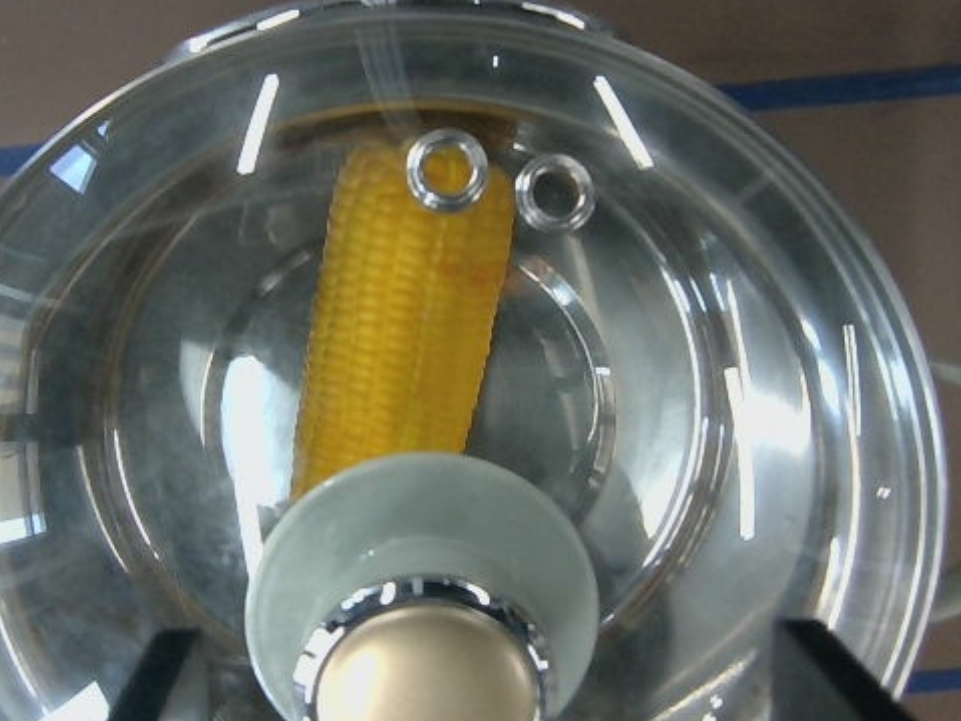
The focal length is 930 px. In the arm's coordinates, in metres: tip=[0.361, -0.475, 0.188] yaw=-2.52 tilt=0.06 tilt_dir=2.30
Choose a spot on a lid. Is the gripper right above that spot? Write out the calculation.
Lid: pixel (699, 374)
Going straight down, the gripper lands at: (482, 641)
Gap right in the image ≈ 0.074 m
Gap up in the image ≈ 0.018 m
Image right, in the arm's axes = (cos(yaw), sin(yaw)) = (cos(-2.52), sin(-2.52)) = (-0.813, -0.582)
Image up, in the arm's axes = (-sin(yaw), cos(yaw)) = (0.582, -0.813)
Move = gap right × image right + gap up × image up = 0.074 × (-0.813, -0.582) + 0.018 × (0.582, -0.813) = (-0.050, -0.058) m
New position = tip + move = (0.361, -0.475) + (-0.050, -0.058) = (0.311, -0.533) m
Length of the move = √((-0.050)² + (-0.058)²) = 0.077 m
Lined up (within 0.02 m)? 0.077 ≥ 0.02, so no
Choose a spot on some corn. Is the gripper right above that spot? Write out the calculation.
Corn: pixel (410, 278)
Going straight down, the gripper lands at: (482, 641)
Gap right in the image ≈ -0.011 m
Gap up in the image ≈ 0.052 m
Image right, in the arm's axes = (cos(yaw), sin(yaw)) = (cos(-2.52), sin(-2.52)) = (-0.813, -0.582)
Image up, in the arm's axes = (-sin(yaw), cos(yaw)) = (0.582, -0.813)
Move = gap right × image right + gap up × image up = -0.011 × (-0.813, -0.582) + 0.052 × (0.582, -0.813) = (0.039, -0.036) m
New position = tip + move = (0.361, -0.475) + (0.039, -0.036) = (0.400, -0.511) m
Length of the move = √(0.039² + (-0.036)²) = 0.053 m
Lined up (within 0.02 m)? 0.053 ≥ 0.02, so no
